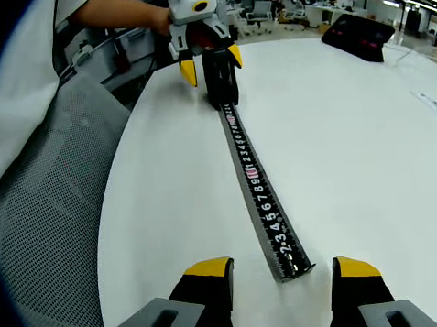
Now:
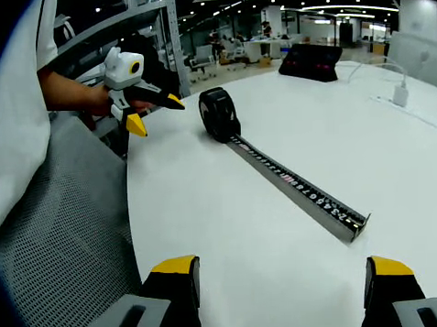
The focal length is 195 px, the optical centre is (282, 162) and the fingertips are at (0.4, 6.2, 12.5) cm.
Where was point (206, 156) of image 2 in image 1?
[194, 121]
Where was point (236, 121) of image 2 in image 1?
[235, 87]
